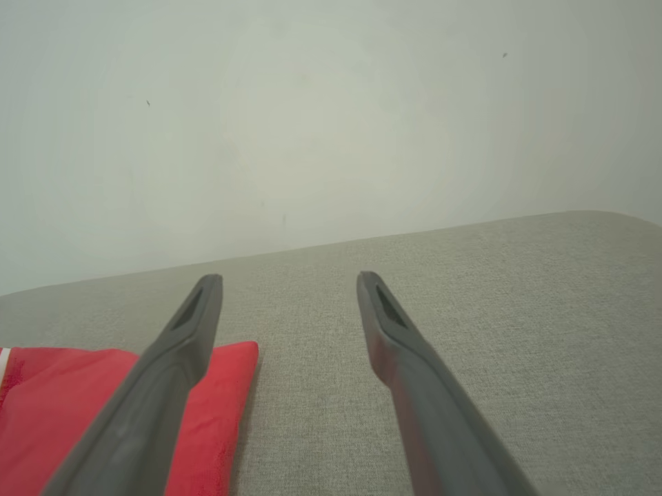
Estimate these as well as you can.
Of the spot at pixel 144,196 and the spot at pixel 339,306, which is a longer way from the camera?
spot at pixel 144,196
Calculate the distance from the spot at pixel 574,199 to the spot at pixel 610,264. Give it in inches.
13.3
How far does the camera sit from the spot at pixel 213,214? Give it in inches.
25.2
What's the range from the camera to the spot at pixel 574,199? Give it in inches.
24.0
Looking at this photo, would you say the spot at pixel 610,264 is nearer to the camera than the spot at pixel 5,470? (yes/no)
No
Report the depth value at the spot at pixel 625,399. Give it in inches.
7.9
